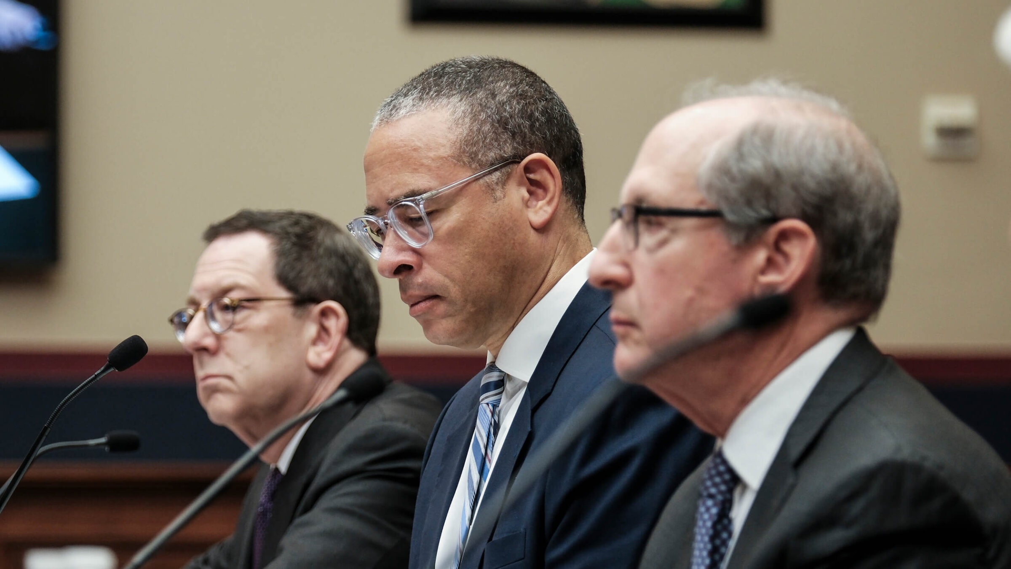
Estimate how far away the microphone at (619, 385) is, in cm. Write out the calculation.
Edge pixels: (463, 544), (788, 295)
True span parallel to the image plane ≈ 36.1 cm
Apparent span = √((788 − 463)² + (544 − 295)²) = 409 px
Focal length ≈ 4120 px
Depth = focal length × true span ÷ apparent span = 4120 × 36.1 ÷ 409 = 363.6 cm
